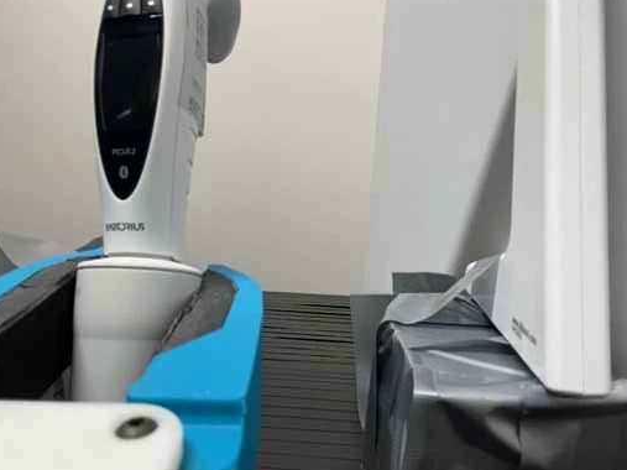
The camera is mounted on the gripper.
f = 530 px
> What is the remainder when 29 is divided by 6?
The remainder is 5
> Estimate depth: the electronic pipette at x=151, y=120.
12 cm
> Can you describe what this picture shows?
A white electronic pipette sits in a blue and black holder on the left, with a white panel standing on a block covered in shiny grey tape on the right.
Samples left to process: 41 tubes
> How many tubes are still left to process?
41 tubes
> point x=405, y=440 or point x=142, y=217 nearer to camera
Point x=142, y=217
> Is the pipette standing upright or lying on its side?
It is standing upright.
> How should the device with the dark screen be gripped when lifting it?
Hold it firmly around its body without pressing the buttons or the screen.
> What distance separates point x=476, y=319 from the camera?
24 cm
